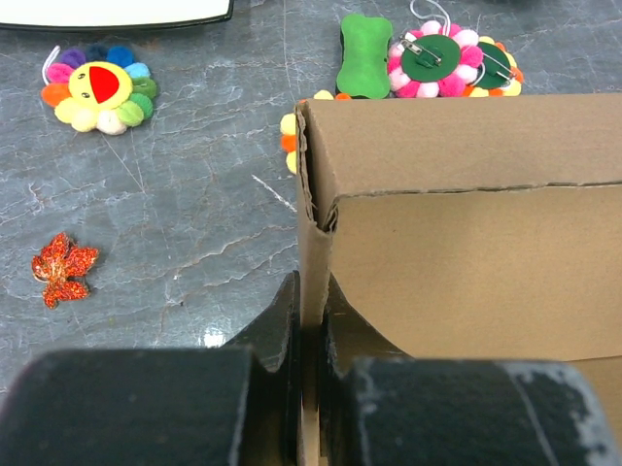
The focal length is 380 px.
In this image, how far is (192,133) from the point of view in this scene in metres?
0.276

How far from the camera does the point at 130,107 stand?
262 mm

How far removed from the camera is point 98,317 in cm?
24.0

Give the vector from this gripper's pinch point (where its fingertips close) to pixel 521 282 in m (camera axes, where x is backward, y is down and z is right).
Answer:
(-0.036, 0.005, 0.102)

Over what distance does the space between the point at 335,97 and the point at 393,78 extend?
0.045 metres

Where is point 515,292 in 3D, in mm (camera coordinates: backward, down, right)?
(-190, 29, 100)

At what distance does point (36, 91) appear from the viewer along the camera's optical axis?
27.6cm

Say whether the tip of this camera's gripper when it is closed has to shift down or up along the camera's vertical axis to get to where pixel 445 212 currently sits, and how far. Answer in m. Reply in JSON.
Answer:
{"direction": "up", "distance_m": 0.028}

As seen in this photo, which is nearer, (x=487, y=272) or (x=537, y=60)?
(x=487, y=272)

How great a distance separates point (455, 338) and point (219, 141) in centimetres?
20.4

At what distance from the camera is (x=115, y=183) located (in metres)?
0.263

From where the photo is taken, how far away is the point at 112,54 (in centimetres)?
27.3

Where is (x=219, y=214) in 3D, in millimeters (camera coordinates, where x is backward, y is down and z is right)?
(-262, -14, -67)

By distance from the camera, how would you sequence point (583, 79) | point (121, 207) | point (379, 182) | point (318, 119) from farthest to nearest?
1. point (583, 79)
2. point (121, 207)
3. point (318, 119)
4. point (379, 182)

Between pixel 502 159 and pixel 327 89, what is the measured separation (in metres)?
0.222

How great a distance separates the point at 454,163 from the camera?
0.300 ft

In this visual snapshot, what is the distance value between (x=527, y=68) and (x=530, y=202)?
0.706 ft

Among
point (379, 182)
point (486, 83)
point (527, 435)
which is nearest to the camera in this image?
point (527, 435)

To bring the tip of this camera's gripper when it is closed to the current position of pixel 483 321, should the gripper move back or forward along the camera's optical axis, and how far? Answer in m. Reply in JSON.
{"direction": "forward", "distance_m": 0.053}

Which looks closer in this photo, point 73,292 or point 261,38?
point 73,292

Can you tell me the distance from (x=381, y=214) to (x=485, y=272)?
6.6 centimetres

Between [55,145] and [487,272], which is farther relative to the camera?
[55,145]

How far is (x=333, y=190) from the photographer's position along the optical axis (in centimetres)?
8.1

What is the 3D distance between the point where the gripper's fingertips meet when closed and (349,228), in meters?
0.026

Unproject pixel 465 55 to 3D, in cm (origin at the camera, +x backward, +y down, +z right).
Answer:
(-27.7, -13.1, 10.9)

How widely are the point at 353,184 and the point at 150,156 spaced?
230 mm

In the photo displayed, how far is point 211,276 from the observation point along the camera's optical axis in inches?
9.90
